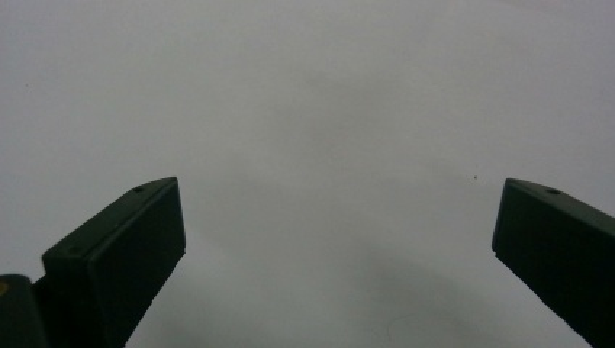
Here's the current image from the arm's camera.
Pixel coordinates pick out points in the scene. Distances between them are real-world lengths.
The distance from the point at (592, 224) to the point at (269, 271) is 118 millimetres.
Between the point at (164, 326) and the point at (240, 77), the one that lies farther from the camera is the point at (240, 77).
The point at (499, 181) sits 156 millimetres from the camera.
The estimated distance from the point at (443, 325) to the point at (240, 77) is 170 millimetres.
The depth of the point at (564, 232) is 69 millimetres.
The distance between the lens and the point at (592, 224) is 64 millimetres.
Between the point at (164, 326) and the point at (499, 181), the distance is 173 millimetres.
